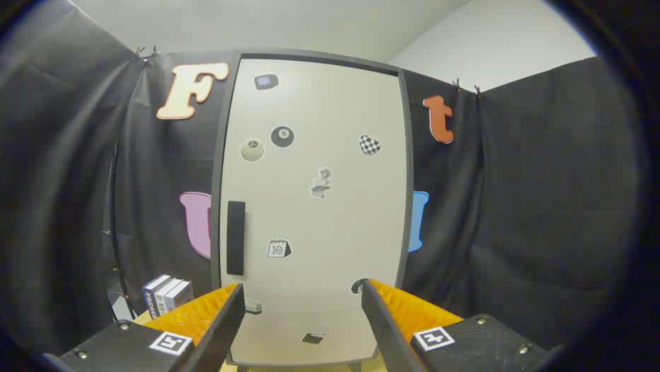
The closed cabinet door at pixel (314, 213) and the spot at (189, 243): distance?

Roughly 62.7 cm in a straight line.

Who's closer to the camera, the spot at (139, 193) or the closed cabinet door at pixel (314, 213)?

That would be the closed cabinet door at pixel (314, 213).

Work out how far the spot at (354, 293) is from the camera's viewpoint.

41.1 cm.

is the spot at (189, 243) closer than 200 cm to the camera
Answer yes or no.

yes

